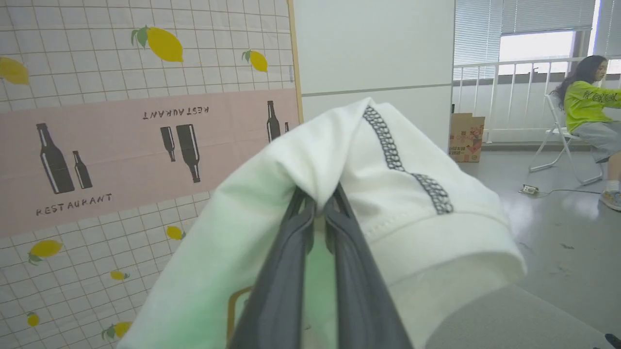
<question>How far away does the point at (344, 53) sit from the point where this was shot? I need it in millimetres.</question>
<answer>Approximately 998 millimetres</answer>
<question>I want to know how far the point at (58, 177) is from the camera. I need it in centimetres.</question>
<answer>Approximately 58.7 centimetres</answer>
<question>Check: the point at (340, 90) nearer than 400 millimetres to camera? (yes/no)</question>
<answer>No</answer>
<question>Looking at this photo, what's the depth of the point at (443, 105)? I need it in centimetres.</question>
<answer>Approximately 139.5 centimetres</answer>
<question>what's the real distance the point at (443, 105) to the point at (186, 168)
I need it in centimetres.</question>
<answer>Approximately 140.5 centimetres</answer>
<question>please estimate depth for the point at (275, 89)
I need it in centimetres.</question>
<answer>Approximately 78.2 centimetres</answer>
